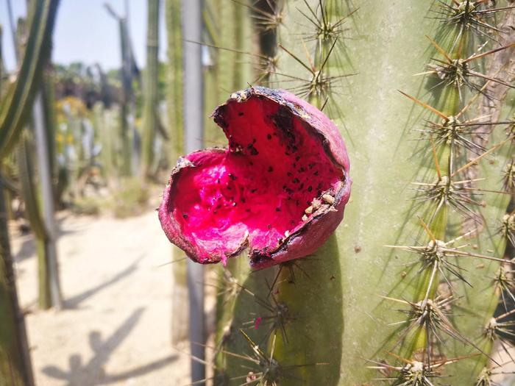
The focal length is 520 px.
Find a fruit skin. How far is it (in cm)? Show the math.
Pixel: (299, 234)
Endpoints: (186, 253), (339, 134)
Apparent size = √((339 - 186)² + (253 - 134)²) = 194 px
Real size ≈ 5.5 cm
Distance = focal length · real size / apparent size = 520 · 5.5 / 194 = 14.7 cm
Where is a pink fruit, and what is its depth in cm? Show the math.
Pixel: (259, 184)
Endpoints: (178, 245), (335, 126)
Apparent size = √((335 - 178)² + (245 - 126)²) = 197 px
Real size ≈ 6.5 cm
Distance = focal length · real size / apparent size = 520 · 6.5 / 197 = 17.2 cm
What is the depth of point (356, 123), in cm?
17.7
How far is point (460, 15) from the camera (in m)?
0.161
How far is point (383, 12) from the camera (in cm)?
17.2
